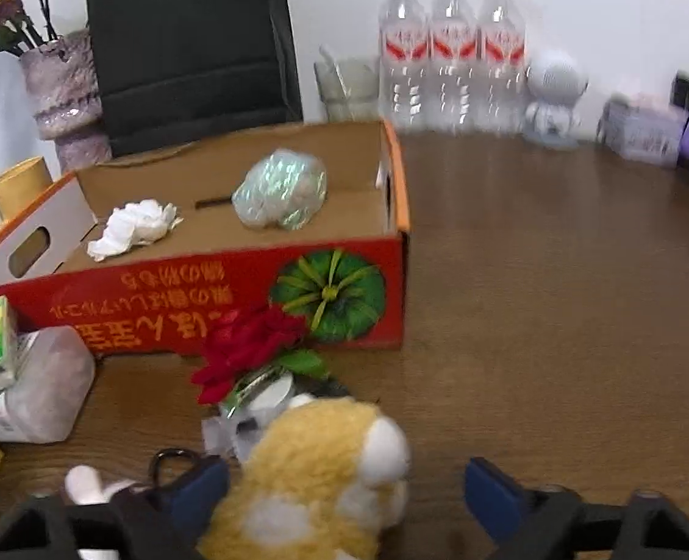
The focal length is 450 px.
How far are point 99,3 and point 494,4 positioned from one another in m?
0.503

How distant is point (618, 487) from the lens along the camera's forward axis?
15.8cm

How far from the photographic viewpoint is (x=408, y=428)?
0.201 metres

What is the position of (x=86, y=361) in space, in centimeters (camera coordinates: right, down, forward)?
(-15.5, 4.3, 23.7)

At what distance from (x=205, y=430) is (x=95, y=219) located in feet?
1.153

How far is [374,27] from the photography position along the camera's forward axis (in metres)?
0.560

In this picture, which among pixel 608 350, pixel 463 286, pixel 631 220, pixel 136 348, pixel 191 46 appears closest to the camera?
pixel 608 350

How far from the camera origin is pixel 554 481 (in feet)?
0.547

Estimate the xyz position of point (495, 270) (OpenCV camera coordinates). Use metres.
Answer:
(0.104, -0.008, 0.304)

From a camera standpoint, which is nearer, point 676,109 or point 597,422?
point 597,422

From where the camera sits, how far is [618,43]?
0.509 metres

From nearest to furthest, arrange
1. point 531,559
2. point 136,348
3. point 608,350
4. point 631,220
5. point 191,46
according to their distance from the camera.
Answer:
1. point 531,559
2. point 608,350
3. point 136,348
4. point 631,220
5. point 191,46

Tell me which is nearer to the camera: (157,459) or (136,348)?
(157,459)

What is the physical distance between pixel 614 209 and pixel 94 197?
1.755ft

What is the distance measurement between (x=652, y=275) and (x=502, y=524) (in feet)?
0.943

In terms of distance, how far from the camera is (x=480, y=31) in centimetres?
50.5

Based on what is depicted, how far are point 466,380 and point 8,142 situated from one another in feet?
2.956

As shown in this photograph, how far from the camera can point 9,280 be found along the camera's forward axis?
309 mm

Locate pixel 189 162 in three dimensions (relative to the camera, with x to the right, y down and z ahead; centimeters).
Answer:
(-14.9, -11.9, 41.6)

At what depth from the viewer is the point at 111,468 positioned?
7.54 inches

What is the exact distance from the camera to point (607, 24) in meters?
0.497

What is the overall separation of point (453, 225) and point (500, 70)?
12.08 inches
